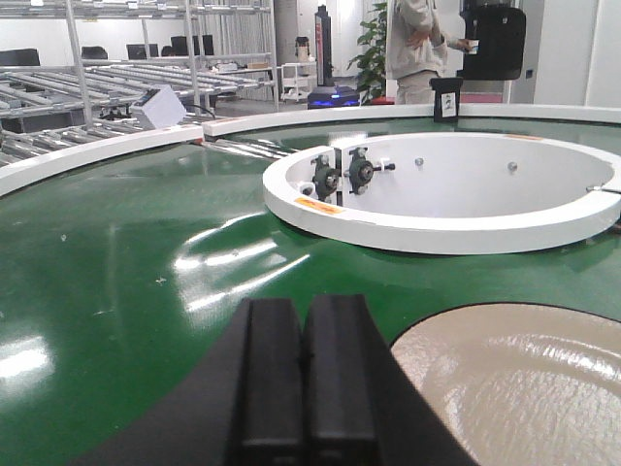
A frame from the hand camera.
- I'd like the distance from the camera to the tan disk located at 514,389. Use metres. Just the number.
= 0.314
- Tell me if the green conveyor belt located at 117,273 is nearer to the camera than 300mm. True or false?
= False
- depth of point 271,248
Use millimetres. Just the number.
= 604
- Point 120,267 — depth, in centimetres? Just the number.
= 57.0
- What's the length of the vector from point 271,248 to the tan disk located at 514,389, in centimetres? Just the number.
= 34.7
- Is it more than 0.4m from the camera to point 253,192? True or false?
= True
